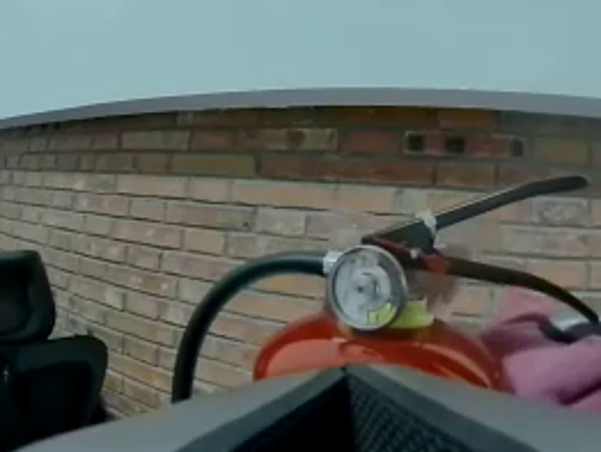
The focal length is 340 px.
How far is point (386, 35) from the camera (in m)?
0.537
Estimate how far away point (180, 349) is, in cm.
20.0
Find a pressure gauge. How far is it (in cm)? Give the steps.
Position in the image: (368, 281)
Edges: (365, 246), (365, 329)
Apparent size = 329 - 246 = 83 px
Actual size ≈ 3.6 cm
Depth = focal length × actual size / apparent size = 340 × 3.6 / 83 = 14.7 cm
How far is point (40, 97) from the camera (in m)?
0.733
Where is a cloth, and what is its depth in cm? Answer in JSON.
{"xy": [576, 375], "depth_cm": 14.7}
